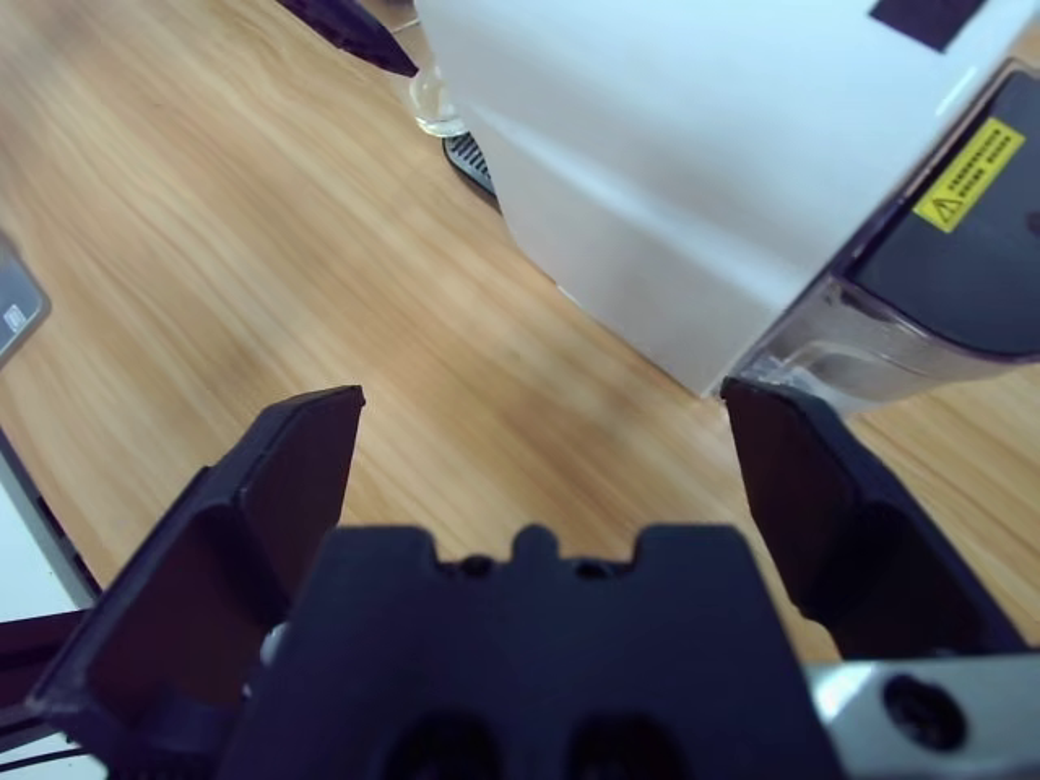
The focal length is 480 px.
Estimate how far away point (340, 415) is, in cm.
10.8
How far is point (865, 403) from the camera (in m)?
0.22
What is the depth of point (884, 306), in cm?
14.5
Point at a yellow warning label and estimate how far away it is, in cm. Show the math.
Pixel: (995, 145)
Edge pixels: (954, 161), (986, 188)
Apparent span = √((986 - 954)² + (188 - 161)²) = 42 px
Actual span ≈ 1.3 cm
Depth = focal length · actual span / apparent span = 480 · 1.3 / 42 = 14.9 cm
